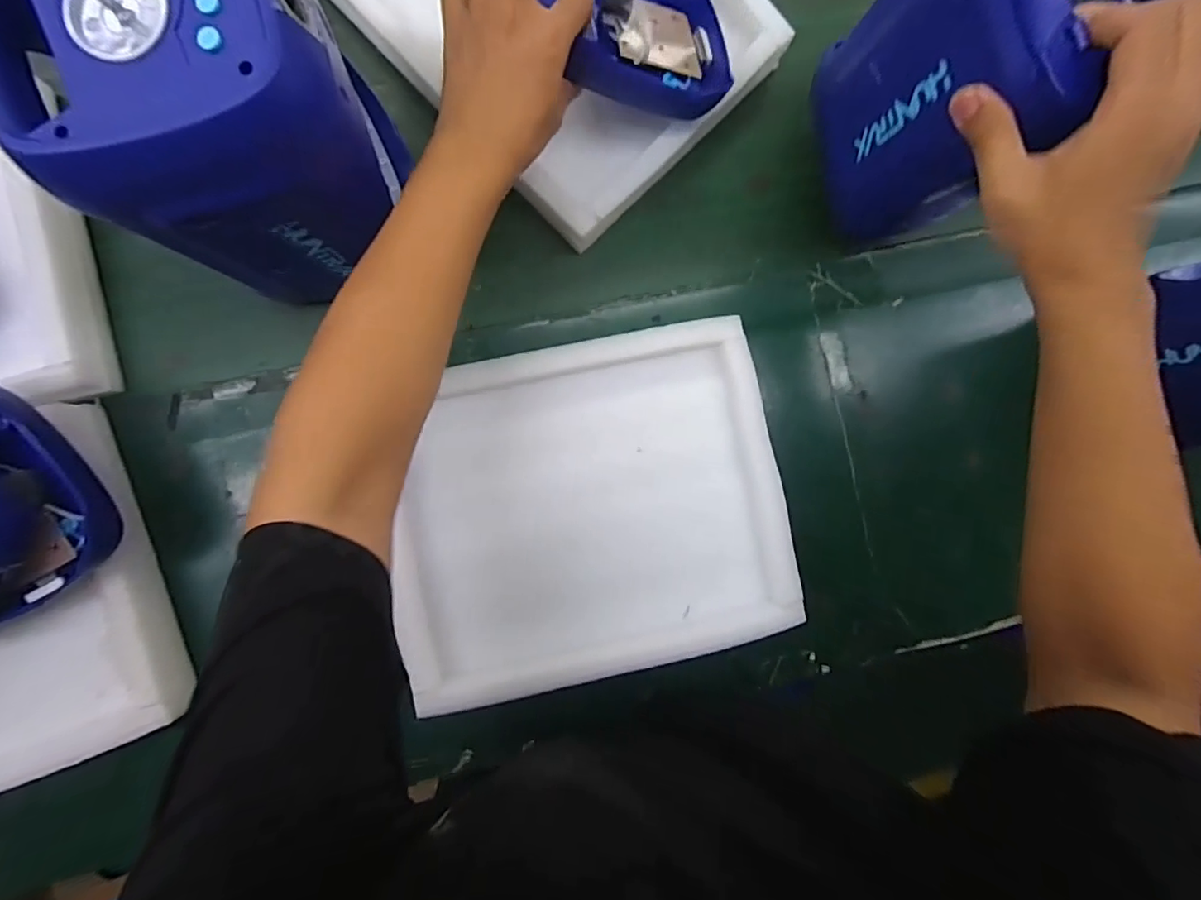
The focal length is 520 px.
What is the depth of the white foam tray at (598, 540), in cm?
48.2
